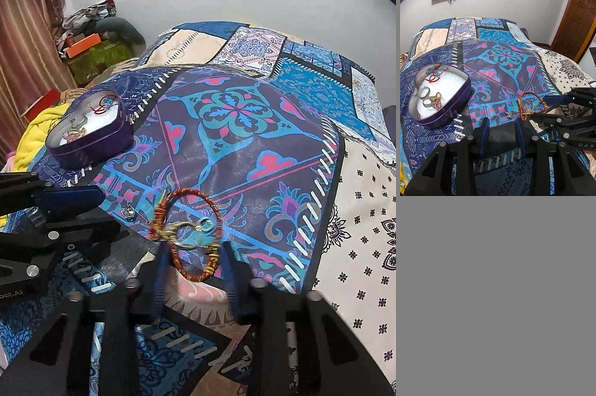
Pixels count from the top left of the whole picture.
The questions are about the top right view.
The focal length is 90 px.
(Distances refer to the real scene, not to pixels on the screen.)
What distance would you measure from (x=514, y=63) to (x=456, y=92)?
13.0 centimetres

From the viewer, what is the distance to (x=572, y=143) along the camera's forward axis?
0.209ft

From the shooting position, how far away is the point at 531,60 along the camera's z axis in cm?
19.8

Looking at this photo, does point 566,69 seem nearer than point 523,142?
No

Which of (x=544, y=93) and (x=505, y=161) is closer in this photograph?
(x=505, y=161)

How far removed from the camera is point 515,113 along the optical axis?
0.139 meters

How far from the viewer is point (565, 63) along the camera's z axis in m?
0.214

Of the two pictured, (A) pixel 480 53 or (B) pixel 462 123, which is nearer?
(B) pixel 462 123

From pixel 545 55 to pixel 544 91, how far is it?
0.133 metres

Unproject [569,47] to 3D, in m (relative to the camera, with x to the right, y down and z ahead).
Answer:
(1.326, -0.951, 1.143)

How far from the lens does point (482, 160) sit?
8.7cm

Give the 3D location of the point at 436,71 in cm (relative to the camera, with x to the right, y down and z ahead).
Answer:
(-10.3, -4.5, 12.7)

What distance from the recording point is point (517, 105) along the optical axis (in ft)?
0.485

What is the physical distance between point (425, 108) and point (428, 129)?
0.099ft

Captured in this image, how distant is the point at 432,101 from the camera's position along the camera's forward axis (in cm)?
9.7

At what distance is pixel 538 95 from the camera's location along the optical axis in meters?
0.170

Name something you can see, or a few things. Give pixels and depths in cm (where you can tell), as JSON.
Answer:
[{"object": "small silver charm", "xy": [510, 115], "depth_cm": 13.4}, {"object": "patchwork quilt", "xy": [502, 60], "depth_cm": 17.6}, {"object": "red cord", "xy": [432, 76]}, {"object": "purple heart-shaped tin", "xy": [445, 108], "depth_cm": 9.4}, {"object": "brown door", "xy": [576, 27]}]

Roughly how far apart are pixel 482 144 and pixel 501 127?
0.050 metres
